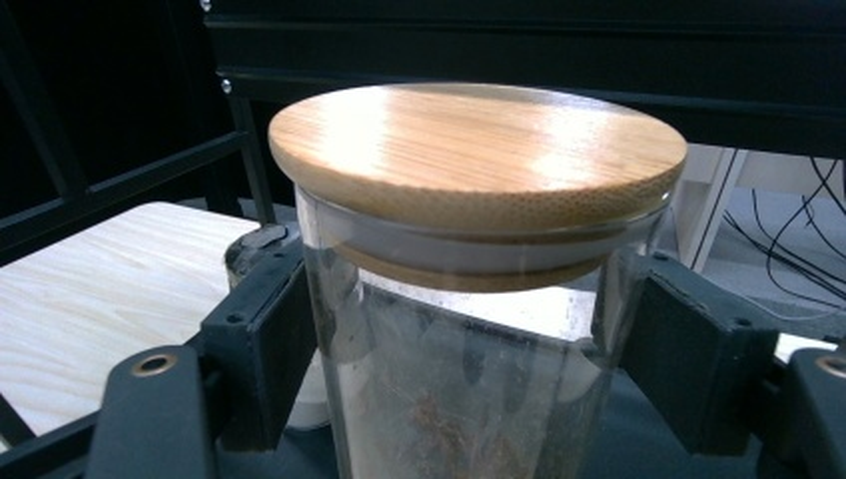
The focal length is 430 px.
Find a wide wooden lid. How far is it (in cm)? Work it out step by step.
Pixel: (461, 156)
Edge pixels: (276, 158), (683, 158)
Apparent size = 683 − 276 = 407 px
True size ≈ 5.0 cm
Depth = focal length × true size ÷ apparent size = 430 × 5.0 ÷ 407 = 5.3 cm
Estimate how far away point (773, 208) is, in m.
1.771
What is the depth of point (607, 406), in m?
0.259
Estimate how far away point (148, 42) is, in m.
1.152
